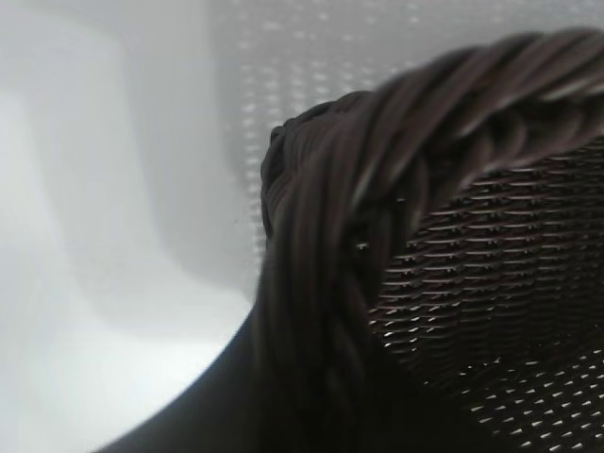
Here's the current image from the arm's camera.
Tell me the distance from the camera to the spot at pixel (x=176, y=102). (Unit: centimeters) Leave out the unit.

19.7

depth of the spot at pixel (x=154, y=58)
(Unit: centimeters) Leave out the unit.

18.9

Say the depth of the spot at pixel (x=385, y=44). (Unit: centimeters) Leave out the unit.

21.8

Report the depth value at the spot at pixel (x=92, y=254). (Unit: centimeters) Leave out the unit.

20.4

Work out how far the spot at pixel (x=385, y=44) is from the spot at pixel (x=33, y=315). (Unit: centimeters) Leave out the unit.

19.1

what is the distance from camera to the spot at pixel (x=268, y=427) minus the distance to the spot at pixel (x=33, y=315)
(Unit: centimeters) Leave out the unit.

-13.8

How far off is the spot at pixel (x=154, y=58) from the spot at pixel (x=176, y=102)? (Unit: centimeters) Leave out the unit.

1.8

